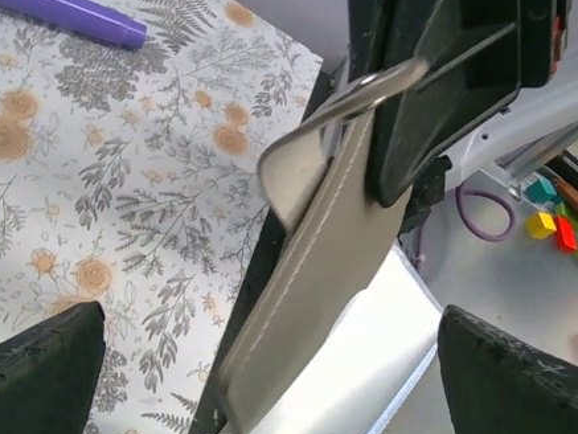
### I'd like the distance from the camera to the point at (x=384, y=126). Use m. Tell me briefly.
It's 0.156 metres away.

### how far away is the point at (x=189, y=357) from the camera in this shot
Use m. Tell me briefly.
That's 0.441 metres.

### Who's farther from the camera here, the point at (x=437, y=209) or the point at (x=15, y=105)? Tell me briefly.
It's the point at (x=437, y=209).

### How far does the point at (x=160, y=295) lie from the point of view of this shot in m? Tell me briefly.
Its depth is about 0.458 metres.

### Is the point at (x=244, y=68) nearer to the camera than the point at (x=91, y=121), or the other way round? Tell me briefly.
Pretty sure it's the point at (x=91, y=121).

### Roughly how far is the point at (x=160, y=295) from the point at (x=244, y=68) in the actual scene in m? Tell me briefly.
It comes to 0.325 metres.

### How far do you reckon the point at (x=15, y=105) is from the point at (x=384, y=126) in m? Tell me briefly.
I'd say 0.428 metres.

